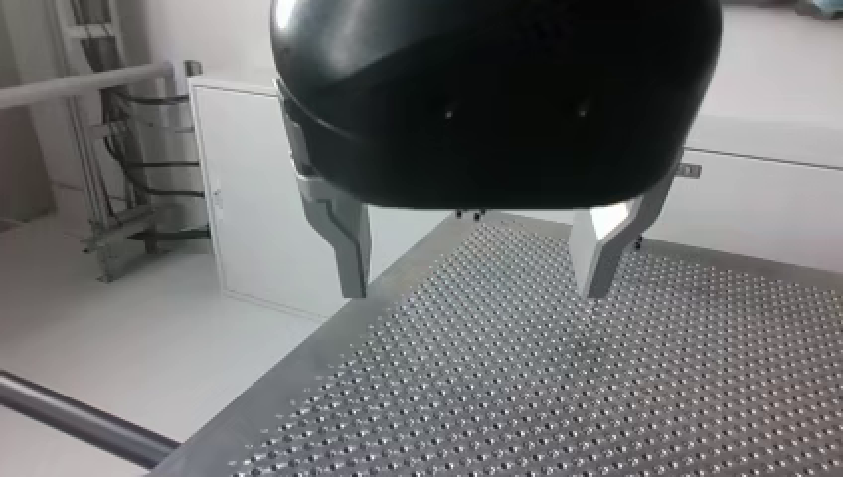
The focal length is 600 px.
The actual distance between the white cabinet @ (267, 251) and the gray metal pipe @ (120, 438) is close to 144.4 cm.
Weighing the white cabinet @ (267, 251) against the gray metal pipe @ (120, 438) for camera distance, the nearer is the gray metal pipe.
